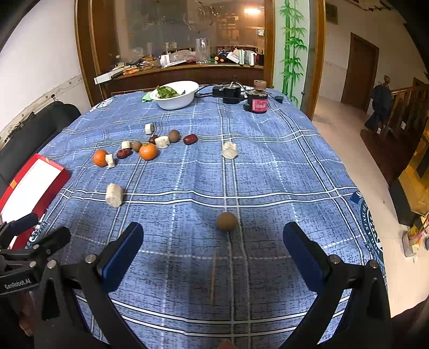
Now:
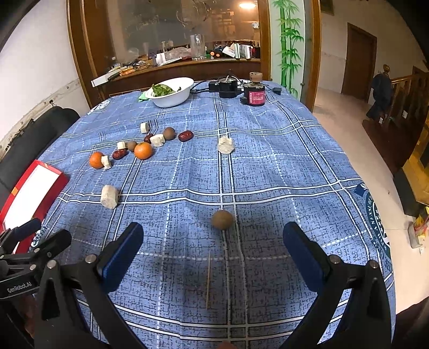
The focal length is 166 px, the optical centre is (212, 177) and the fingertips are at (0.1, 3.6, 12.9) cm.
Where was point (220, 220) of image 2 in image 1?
[224, 221]
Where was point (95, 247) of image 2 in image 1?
[99, 245]
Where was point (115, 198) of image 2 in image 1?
[120, 196]
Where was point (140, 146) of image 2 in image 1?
[145, 147]
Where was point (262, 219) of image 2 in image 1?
[263, 222]
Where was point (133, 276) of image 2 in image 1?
[138, 274]
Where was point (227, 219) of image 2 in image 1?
[231, 221]
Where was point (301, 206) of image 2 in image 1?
[300, 211]
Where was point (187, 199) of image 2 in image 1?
[192, 201]
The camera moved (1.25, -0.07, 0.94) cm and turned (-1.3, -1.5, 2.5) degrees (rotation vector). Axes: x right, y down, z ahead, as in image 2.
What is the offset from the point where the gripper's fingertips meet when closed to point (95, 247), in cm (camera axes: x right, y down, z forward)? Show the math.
In image 1: (99, 245)
Lens distortion: too large to triangulate
Estimated depth ≈ 15.9 cm
Right of the camera ≈ -15.0 cm
Down from the camera ≈ 9.1 cm
From the fingertips = (right, down, depth) − fingertips = (-15.0, 9.1, 15.9) − (0.1, 3.6, 12.9) = (-15.1, 5.5, 3.0) cm
Would the fingertips close on that exact spot? no
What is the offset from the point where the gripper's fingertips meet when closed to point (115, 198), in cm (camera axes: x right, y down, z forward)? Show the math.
In image 1: (120, 196)
Lens distortion: too large to triangulate
Estimated depth ≈ 19.9 cm
Right of the camera ≈ -13.4 cm
Down from the camera ≈ 2.9 cm
From the fingertips = (right, down, depth) − fingertips = (-13.4, 2.9, 19.9) − (0.1, 3.6, 12.9) = (-13.5, -0.7, 7.0) cm
Would the fingertips close on that exact spot? no
